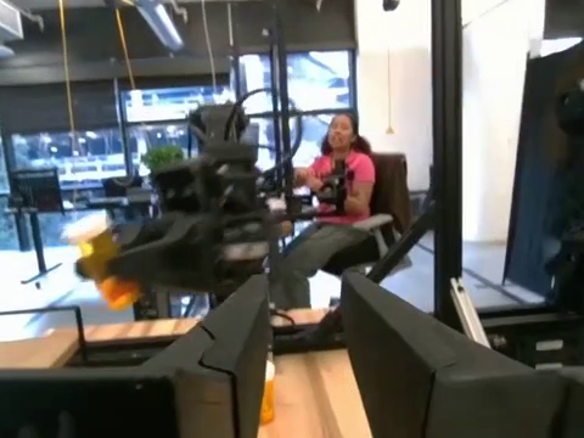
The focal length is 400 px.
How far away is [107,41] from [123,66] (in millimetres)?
302

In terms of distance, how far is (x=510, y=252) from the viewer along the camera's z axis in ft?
10.783

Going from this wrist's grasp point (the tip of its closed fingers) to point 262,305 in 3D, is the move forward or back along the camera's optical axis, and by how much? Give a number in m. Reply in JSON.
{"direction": "back", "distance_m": 0.026}

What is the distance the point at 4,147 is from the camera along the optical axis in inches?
159.76

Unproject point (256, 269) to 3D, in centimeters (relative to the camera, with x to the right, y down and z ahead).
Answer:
(-2.9, 4.0, 31.1)

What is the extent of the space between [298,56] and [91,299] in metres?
3.394

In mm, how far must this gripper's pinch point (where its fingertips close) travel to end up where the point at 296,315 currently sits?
705

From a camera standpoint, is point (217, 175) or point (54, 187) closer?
point (217, 175)

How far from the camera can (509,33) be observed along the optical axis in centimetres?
369.6

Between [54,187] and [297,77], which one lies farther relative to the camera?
[297,77]

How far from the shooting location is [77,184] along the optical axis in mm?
4029

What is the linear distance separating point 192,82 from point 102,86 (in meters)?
0.970

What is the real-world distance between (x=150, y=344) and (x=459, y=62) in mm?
687

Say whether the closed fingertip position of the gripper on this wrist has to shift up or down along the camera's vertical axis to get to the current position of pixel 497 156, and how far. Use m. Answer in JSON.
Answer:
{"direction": "up", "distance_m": 0.611}

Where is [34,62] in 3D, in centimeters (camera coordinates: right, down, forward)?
(-276.1, -167.6, 402.2)

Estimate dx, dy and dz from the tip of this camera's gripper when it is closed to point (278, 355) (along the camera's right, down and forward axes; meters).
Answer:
(-0.028, 0.208, 0.545)

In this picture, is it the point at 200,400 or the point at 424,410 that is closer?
the point at 200,400

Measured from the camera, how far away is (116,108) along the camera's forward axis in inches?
164.50

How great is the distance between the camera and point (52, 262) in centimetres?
400.5

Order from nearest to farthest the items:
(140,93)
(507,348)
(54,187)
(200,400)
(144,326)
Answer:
1. (200,400)
2. (507,348)
3. (144,326)
4. (54,187)
5. (140,93)

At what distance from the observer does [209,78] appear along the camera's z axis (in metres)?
4.269

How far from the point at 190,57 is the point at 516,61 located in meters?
3.201

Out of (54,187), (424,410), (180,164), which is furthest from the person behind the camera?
(54,187)

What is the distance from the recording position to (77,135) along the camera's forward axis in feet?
13.612

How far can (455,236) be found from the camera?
662 mm

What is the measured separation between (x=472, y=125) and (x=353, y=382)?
12.540 ft

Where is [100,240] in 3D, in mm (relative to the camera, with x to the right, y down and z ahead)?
(-127, 14, 253)
